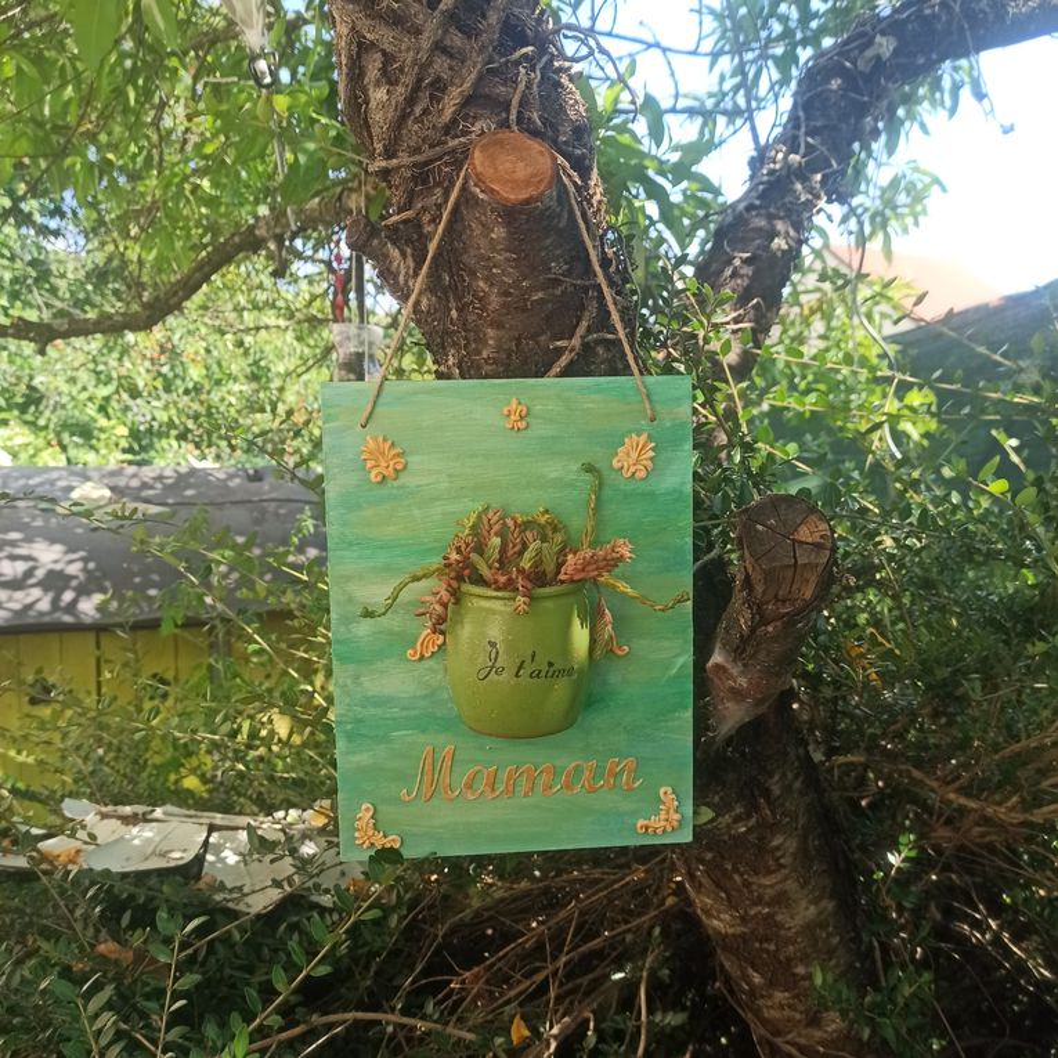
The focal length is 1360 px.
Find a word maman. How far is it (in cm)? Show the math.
Position in the image: (517, 779)
Opposite edges: (401, 790), (639, 779)
Size in the image = √((639 - 401)² + (790 - 779)²) = 238 px
Real size ≈ 15.1 cm
Depth = focal length × real size / size in the image = 1360 × 15.1 / 238 = 86.3 cm
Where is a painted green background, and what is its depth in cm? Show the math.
Position in the image: (419, 538)
Opposite edges: (502, 381), (511, 849)
Size in the image = √((511 - 502)² + (849 - 381)²) = 468 px
Real size ≈ 29.3 cm
Depth = focal length × real size / size in the image = 1360 × 29.3 / 468 = 85.1 cm
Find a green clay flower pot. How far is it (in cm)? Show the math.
Position in the image: (519, 660)
Opposite edges: (498, 737), (538, 588)
Size in the image = √((538 - 498)² + (737 - 588)²) = 154 px
Real size ≈ 9.5 cm
Depth = focal length × real size / size in the image = 1360 × 9.5 / 154 = 83.9 cm
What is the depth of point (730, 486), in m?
1.01
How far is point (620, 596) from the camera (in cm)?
86.4
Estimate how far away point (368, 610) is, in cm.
83.6
